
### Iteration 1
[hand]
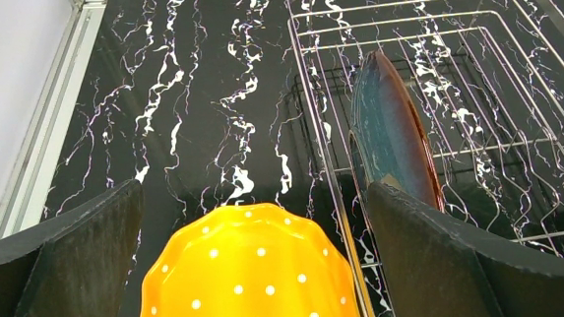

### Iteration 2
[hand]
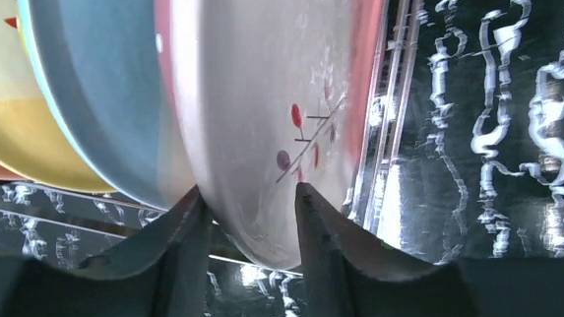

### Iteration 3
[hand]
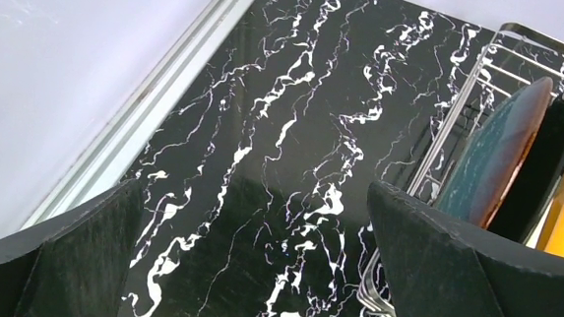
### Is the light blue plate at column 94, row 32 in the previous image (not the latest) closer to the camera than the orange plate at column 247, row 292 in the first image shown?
yes

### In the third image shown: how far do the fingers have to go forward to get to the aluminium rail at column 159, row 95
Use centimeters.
31.0 cm

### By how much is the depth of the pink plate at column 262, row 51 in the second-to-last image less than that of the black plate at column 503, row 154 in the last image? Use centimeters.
12.8 cm

